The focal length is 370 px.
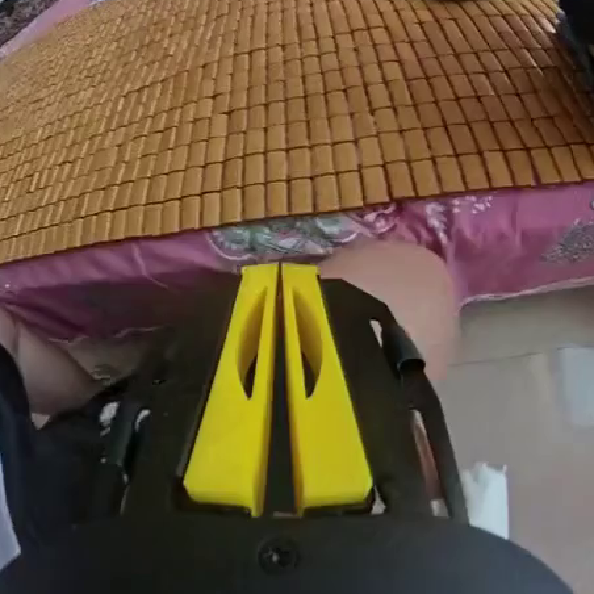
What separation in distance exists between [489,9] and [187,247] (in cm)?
59.4

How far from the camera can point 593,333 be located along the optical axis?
2.621 feet

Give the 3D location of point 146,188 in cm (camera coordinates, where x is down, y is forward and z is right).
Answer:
(-14.7, 46.5, -20.7)

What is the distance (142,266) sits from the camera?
46.2cm

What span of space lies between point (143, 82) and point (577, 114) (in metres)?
0.70

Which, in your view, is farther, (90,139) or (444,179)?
(90,139)

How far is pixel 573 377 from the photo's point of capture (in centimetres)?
78.4

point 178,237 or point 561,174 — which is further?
point 178,237

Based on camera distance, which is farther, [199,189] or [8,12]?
[8,12]

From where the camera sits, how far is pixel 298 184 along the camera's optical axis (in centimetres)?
40.5

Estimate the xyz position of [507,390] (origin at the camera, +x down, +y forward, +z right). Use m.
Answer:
(0.238, 0.814, 0.518)

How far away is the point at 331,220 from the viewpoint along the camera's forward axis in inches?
15.67

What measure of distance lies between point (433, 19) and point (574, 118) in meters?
0.27

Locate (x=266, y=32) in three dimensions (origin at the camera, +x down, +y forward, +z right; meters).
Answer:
(-0.448, 0.524, -0.050)

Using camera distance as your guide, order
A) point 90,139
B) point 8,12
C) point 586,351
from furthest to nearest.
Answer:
point 8,12
point 586,351
point 90,139

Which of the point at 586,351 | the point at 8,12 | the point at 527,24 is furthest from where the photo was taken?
the point at 8,12

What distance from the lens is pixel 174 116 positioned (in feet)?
1.65

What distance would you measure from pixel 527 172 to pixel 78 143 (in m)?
0.69

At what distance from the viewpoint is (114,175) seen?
1.614 ft

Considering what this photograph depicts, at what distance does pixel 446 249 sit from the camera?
1.306 feet

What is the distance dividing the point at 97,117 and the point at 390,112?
1.716ft

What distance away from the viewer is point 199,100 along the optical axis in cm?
50.1

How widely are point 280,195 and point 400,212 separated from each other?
135 millimetres
